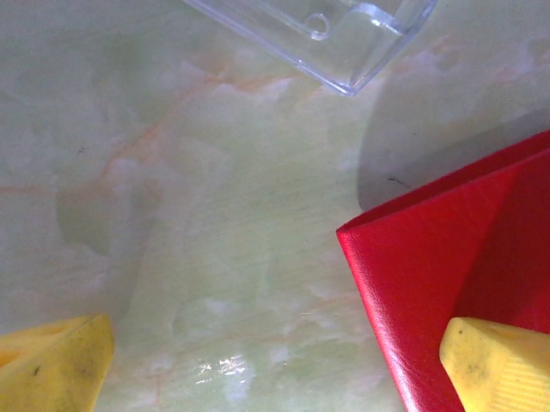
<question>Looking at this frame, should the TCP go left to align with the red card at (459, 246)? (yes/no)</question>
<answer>No</answer>
